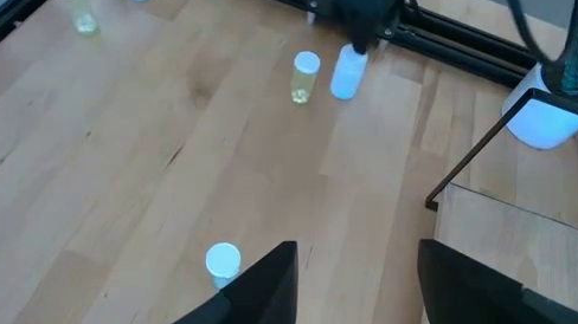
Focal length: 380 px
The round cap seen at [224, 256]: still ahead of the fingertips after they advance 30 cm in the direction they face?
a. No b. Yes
a
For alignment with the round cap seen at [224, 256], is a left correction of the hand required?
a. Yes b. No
a
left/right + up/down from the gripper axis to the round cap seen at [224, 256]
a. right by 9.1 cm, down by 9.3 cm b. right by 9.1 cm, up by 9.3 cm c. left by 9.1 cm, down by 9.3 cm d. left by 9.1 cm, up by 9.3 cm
c
